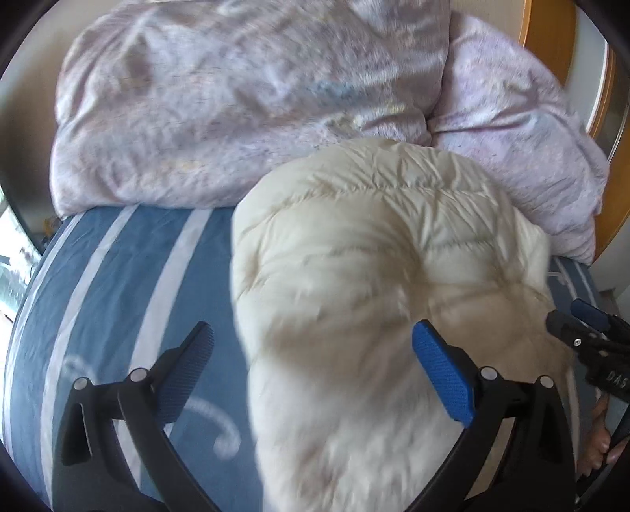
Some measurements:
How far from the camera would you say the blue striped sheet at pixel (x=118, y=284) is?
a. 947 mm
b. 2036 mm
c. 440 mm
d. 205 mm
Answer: d
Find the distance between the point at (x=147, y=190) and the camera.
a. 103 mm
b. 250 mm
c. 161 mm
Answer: b
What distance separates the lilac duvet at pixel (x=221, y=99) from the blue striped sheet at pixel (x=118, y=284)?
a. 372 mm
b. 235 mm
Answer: b
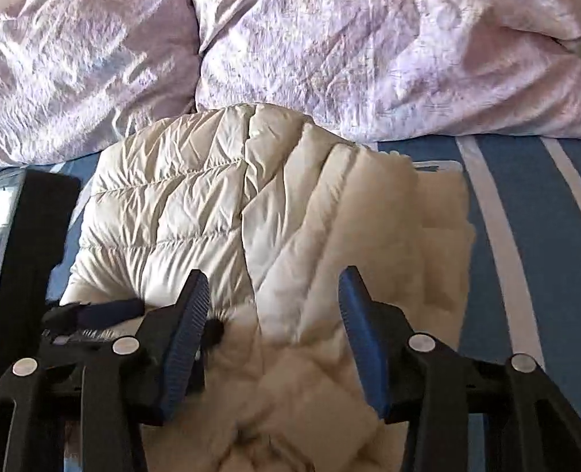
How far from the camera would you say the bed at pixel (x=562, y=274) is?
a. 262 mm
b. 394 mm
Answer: a
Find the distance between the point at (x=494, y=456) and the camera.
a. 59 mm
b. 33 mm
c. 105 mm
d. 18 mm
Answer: a
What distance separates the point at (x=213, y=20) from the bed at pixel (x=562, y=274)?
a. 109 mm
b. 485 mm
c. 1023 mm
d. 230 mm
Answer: b
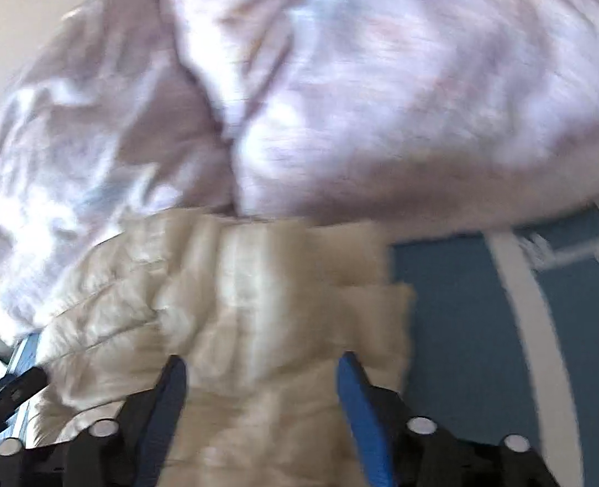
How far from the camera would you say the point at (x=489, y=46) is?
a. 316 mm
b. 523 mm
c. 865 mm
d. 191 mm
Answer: d
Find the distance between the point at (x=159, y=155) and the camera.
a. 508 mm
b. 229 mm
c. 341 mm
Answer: c
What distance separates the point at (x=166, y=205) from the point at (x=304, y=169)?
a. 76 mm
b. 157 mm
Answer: b
